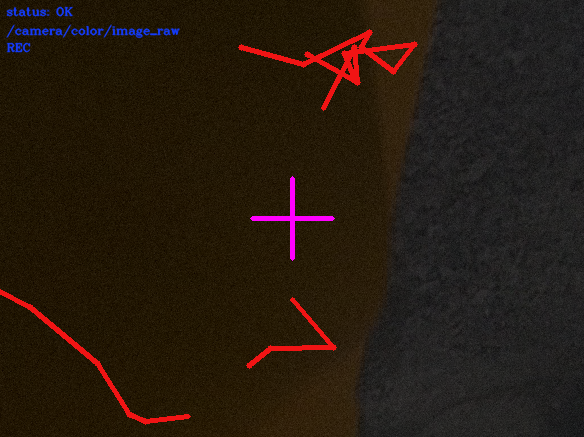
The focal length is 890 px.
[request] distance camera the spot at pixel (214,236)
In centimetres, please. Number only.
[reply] 7.5
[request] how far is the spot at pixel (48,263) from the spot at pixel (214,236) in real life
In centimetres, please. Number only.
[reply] 1.6
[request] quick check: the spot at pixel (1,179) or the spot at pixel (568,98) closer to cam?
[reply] spot at pixel (1,179)
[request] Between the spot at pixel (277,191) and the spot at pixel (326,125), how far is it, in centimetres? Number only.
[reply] 0.8
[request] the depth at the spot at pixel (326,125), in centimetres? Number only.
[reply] 8.1
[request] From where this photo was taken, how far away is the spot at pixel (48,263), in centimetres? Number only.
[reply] 6.3
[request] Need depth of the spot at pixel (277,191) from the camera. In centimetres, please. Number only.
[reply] 7.9
